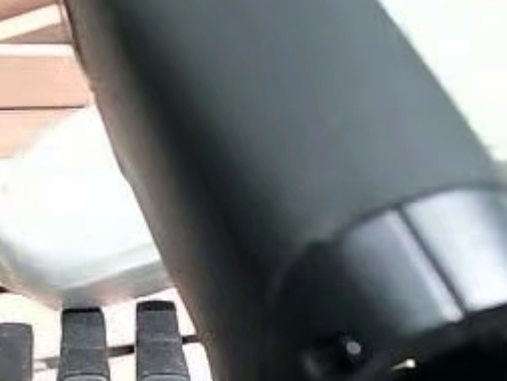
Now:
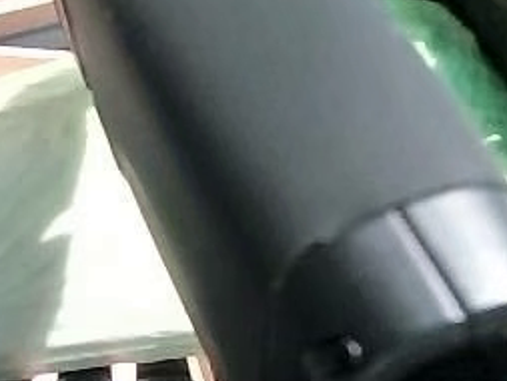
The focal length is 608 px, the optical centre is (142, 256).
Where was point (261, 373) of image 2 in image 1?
on the gripper
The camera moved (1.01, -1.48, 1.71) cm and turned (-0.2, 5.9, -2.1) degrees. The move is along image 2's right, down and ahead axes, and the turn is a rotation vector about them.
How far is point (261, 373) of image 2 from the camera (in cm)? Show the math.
Match in image 1: it moves with the camera, so can't triangulate
Depth by eye ~ 5.9 cm
